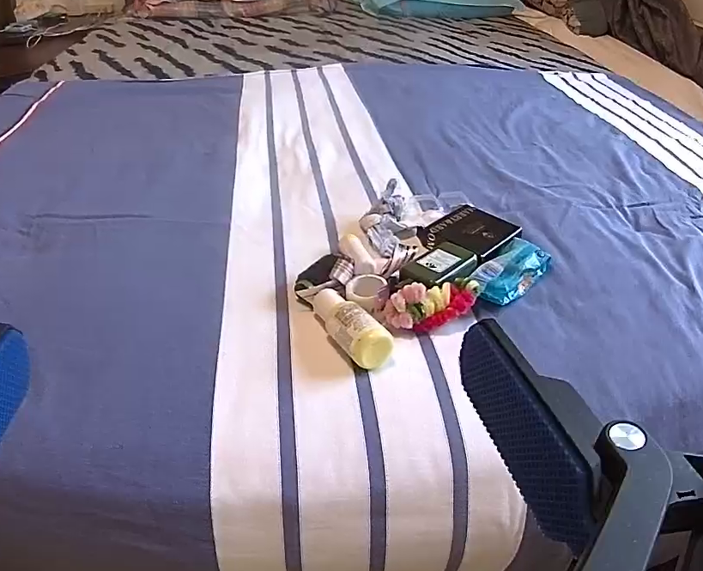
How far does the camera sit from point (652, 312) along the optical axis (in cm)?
42.3

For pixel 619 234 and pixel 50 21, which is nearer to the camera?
pixel 619 234

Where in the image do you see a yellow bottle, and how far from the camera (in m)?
[356,331], 0.369 m

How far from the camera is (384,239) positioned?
1.637 feet

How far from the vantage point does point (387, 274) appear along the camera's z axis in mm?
444

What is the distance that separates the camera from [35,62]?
129.6 cm

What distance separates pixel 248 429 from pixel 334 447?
0.183 feet

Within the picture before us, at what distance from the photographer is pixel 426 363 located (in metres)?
0.381

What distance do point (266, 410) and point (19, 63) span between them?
1.562m

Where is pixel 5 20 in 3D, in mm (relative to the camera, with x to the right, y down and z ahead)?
(-1414, -1061, 1638)

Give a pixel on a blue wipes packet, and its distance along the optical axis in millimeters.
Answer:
[512, 274], 443 millimeters

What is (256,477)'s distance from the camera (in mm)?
310

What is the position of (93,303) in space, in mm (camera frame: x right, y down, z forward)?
(-215, 21, 411)

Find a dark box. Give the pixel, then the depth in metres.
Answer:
(469, 228), 0.497 metres

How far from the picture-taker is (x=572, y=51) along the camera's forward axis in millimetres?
1275

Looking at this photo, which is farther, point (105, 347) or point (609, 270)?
point (609, 270)

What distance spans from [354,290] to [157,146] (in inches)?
16.00

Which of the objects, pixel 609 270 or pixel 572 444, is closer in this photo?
pixel 572 444

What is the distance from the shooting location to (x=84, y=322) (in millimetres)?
391
